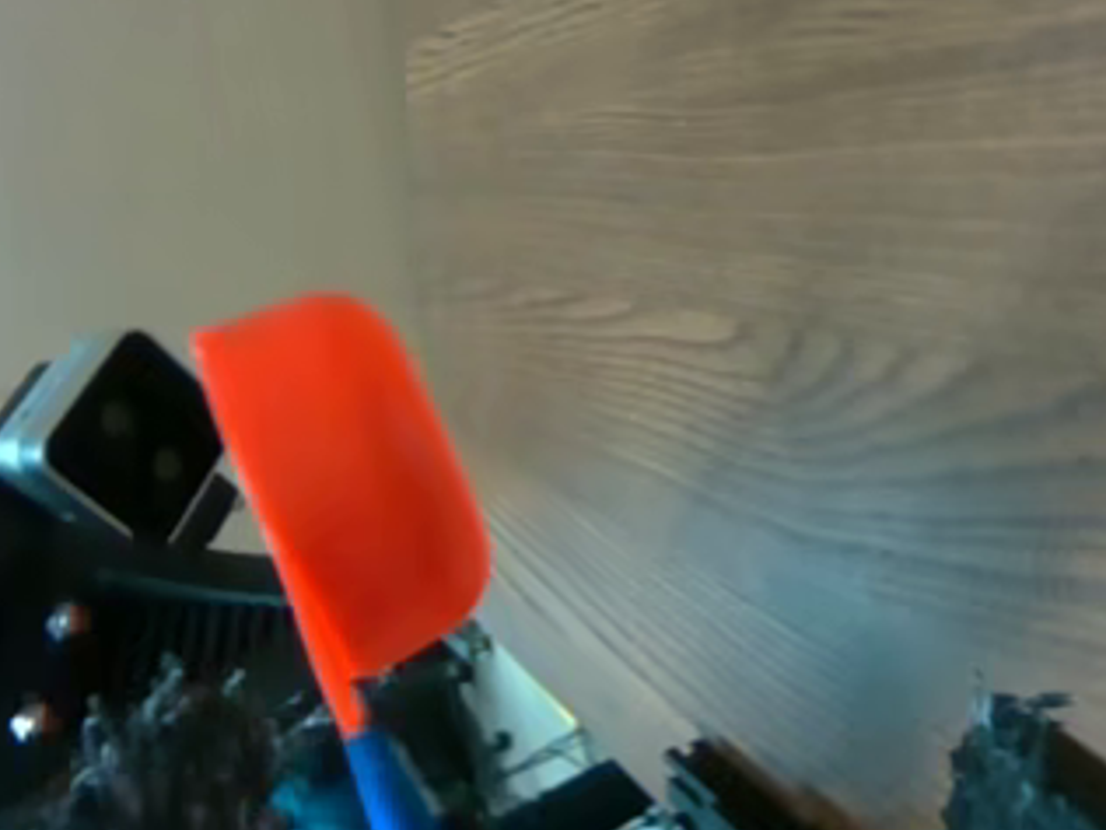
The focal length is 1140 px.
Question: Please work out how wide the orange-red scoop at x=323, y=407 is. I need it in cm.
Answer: about 3.0 centimeters

